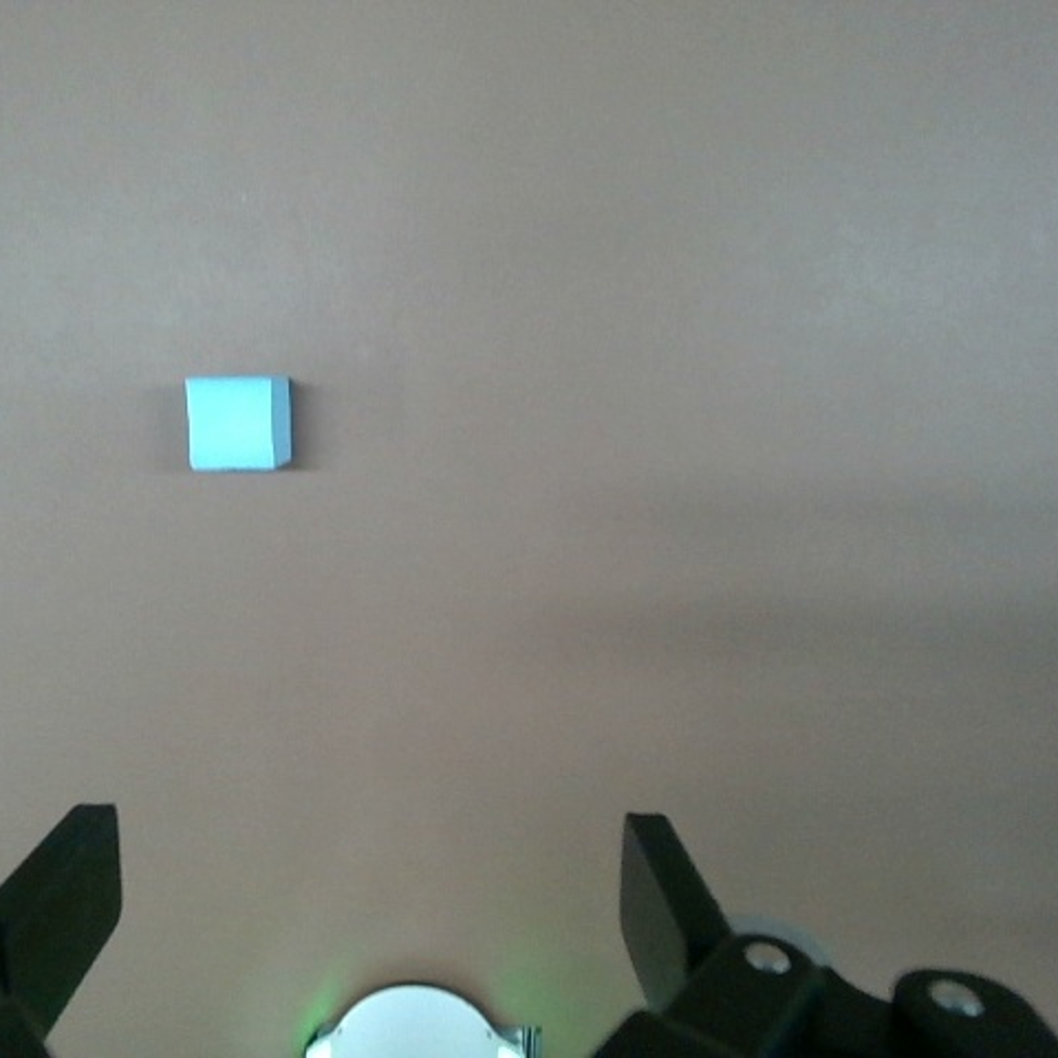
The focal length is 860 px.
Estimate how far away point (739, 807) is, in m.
0.667
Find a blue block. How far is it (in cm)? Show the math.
Position in the image: (239, 417)
Endpoints: (188, 424), (289, 424)
Span in pixels = 289 − 188 = 101 px
Actual span ≈ 6.9 cm
Distance = focal length × actual span / span in pixels = 860 × 6.9 / 101 = 58.8 cm
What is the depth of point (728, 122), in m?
0.587
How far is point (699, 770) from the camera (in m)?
0.664
